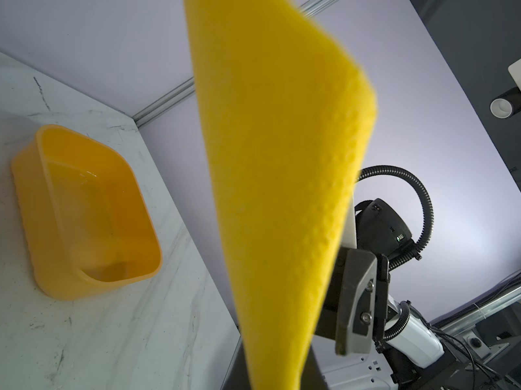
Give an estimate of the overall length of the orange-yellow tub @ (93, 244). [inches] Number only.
9.6

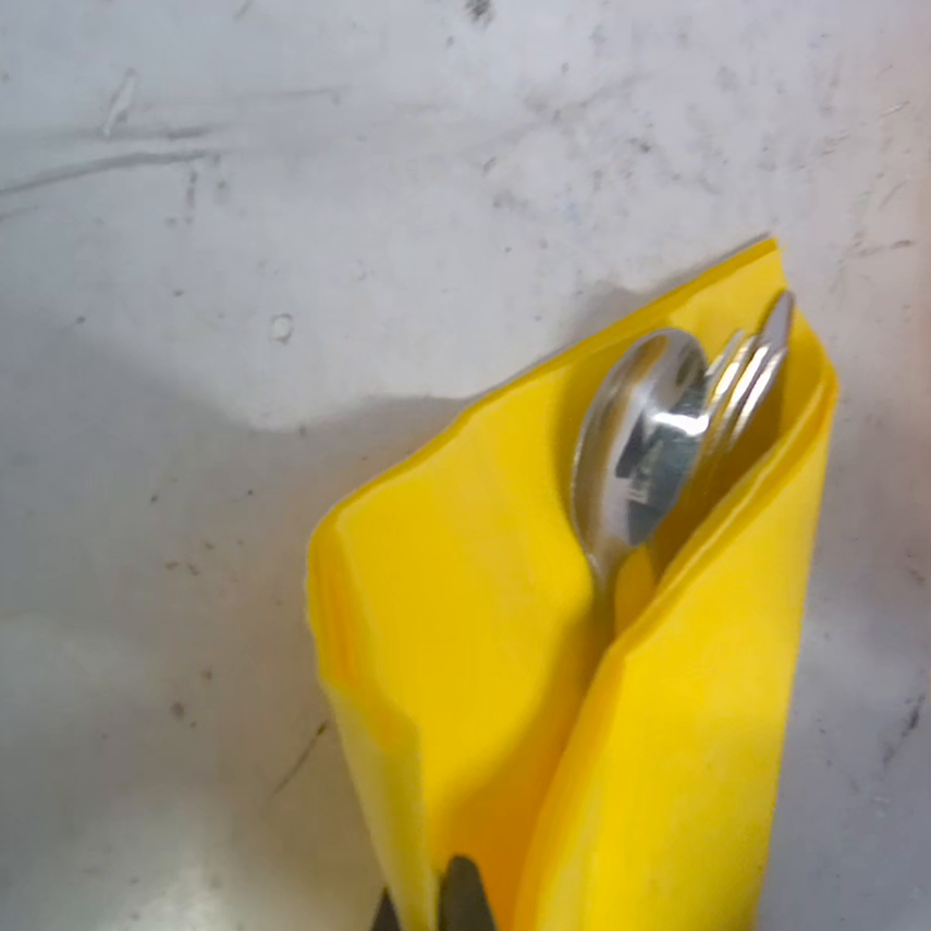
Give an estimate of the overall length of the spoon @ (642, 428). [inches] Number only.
1.9

